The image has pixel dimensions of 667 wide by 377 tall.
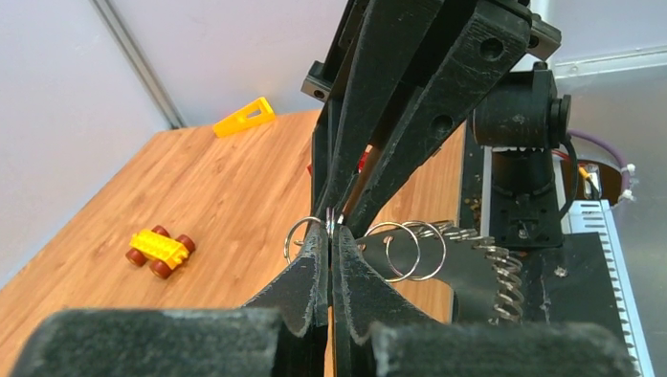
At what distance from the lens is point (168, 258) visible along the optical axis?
0.547 meters

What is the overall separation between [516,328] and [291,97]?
875 mm

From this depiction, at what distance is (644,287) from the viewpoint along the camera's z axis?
0.353 metres

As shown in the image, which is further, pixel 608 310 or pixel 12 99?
pixel 12 99

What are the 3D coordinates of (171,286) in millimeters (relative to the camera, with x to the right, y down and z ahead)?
(-212, 129, 543)

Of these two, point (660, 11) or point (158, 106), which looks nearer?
point (660, 11)

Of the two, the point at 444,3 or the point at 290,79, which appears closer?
the point at 444,3

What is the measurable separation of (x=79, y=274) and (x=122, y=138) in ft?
1.188

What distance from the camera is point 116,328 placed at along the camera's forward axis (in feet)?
0.110

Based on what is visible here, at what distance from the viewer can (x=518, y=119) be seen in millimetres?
382

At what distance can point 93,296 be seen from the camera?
57.6cm

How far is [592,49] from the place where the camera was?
64.5cm

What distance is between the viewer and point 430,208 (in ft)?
1.666

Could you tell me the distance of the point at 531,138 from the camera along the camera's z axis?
0.386 meters

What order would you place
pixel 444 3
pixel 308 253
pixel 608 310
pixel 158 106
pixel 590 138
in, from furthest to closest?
pixel 158 106 → pixel 590 138 → pixel 608 310 → pixel 444 3 → pixel 308 253

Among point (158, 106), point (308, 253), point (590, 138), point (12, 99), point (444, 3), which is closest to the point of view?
point (308, 253)

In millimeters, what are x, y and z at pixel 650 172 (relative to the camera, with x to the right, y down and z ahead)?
(346, -17, 445)

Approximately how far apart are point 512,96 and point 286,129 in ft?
1.557

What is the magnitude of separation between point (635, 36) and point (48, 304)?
954 mm

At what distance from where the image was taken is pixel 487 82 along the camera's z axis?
0.480ft

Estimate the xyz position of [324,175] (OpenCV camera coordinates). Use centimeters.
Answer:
(-0.4, -0.6, 20.1)

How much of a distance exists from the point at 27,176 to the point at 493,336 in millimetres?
870

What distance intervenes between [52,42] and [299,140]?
0.495 metres
